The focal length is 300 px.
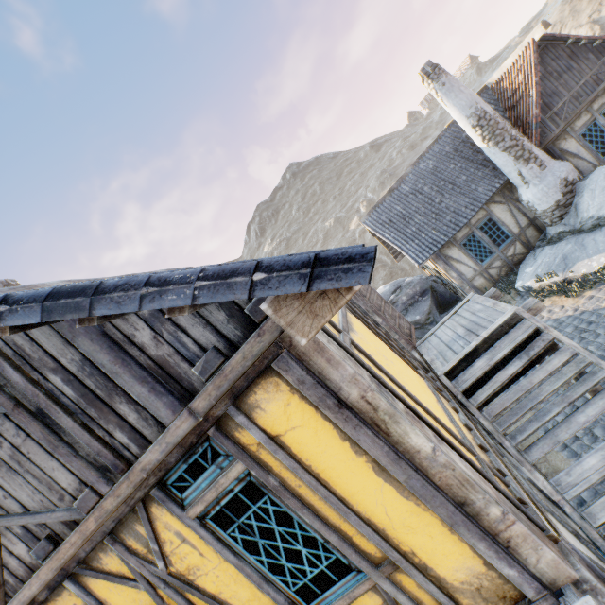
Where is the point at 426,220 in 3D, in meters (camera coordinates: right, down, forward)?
(5.25, -3.45, 12.77)

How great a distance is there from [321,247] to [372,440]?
68132 mm

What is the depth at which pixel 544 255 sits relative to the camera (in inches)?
426

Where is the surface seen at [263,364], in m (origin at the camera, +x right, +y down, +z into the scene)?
(-0.29, 0.45, 2.21)

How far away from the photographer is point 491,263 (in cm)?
1241

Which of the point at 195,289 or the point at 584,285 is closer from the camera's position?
the point at 195,289

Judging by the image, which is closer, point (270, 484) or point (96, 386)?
point (96, 386)

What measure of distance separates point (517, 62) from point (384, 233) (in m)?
7.47

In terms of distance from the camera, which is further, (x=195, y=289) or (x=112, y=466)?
(x=112, y=466)

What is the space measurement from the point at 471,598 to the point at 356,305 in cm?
407

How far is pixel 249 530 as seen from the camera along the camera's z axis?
254 centimetres

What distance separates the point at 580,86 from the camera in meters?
10.4

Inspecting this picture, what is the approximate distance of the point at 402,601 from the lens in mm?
2441

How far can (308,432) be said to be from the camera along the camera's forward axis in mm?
2314

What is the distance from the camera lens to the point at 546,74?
10422 mm

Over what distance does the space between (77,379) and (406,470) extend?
2483 mm

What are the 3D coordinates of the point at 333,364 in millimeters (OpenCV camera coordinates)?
(227, 457, 2232)

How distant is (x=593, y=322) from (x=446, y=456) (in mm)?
8281

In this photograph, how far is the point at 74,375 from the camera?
2170 millimetres

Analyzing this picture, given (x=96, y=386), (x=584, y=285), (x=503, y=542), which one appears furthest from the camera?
(x=584, y=285)

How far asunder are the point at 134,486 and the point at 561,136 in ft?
50.5

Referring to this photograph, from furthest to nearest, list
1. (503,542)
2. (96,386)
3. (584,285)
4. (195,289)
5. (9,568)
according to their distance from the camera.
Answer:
(584,285), (9,568), (503,542), (96,386), (195,289)

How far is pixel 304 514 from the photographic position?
94.7 inches
